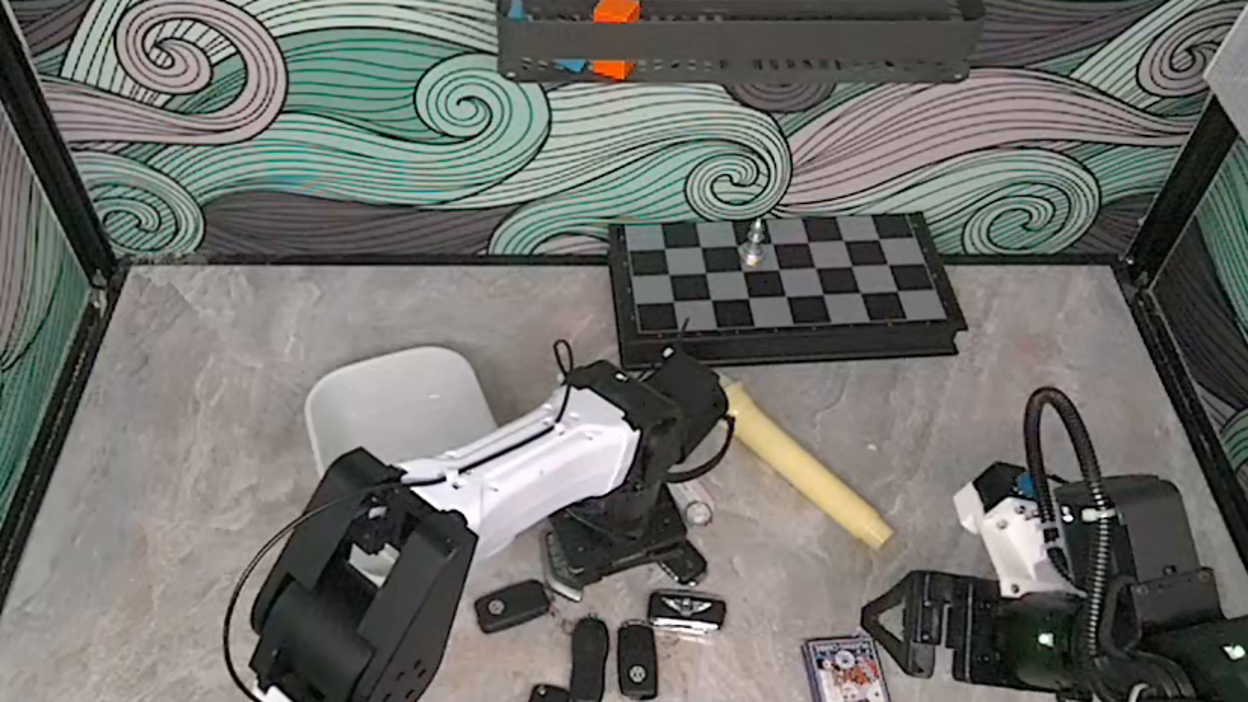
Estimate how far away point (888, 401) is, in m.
1.118
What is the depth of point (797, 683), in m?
0.922
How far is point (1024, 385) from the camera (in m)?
1.143
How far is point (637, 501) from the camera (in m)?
0.809
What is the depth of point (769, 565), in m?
0.996
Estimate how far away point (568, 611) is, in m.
0.963
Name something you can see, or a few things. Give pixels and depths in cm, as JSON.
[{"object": "white plastic storage box", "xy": [425, 400], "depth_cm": 108.0}, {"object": "black VW key fob", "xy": [527, 601], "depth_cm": 95.9}, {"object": "black silver chessboard", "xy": [717, 289], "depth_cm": 116.5}, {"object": "blue playing cards box", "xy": [846, 674], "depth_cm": 90.3}, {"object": "black plain key fob", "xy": [590, 636], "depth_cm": 93.6}, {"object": "cream yellow flashlight", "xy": [751, 419], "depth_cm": 105.7}]
